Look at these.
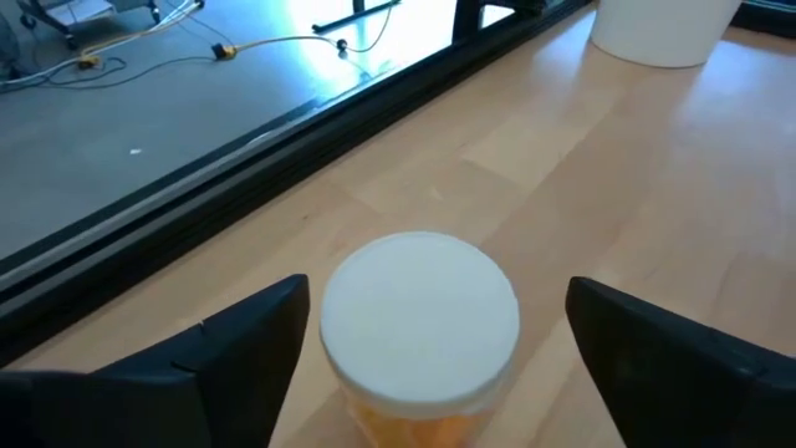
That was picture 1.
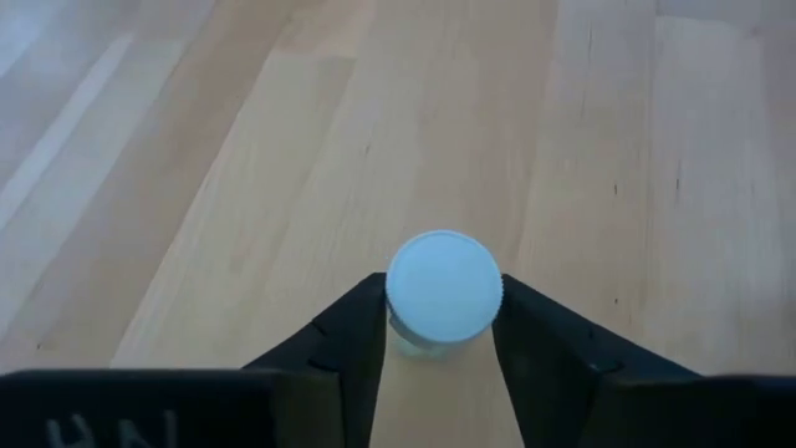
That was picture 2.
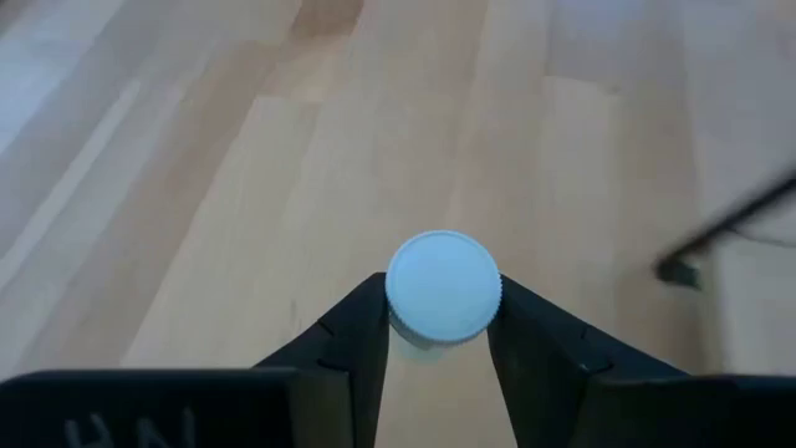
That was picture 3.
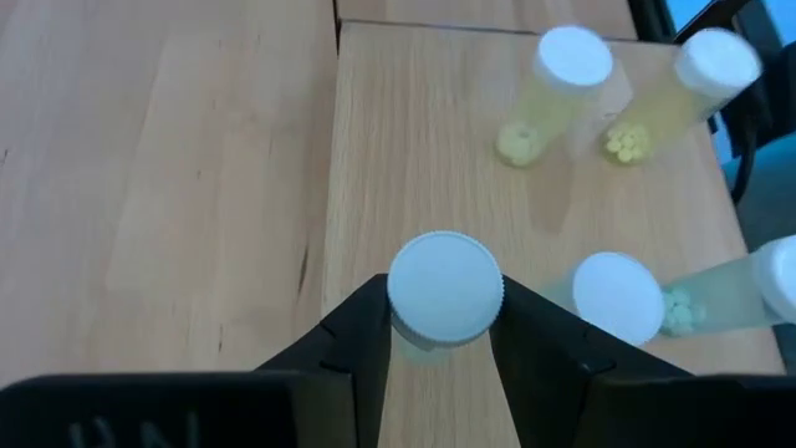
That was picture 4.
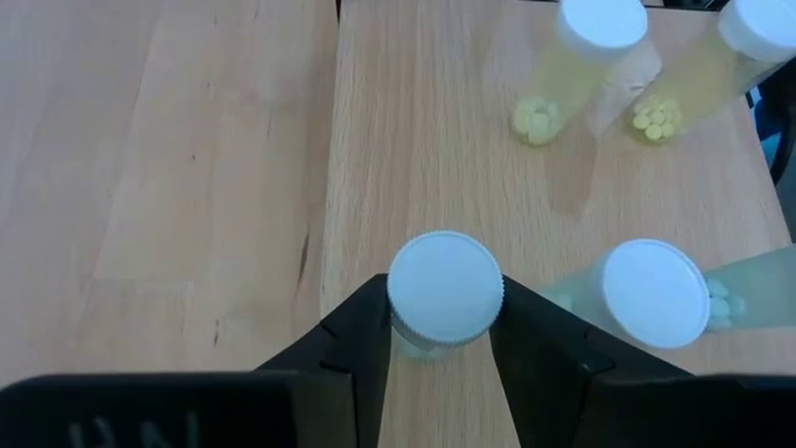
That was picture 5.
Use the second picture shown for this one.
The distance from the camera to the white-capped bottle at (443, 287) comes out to 3.7 in.
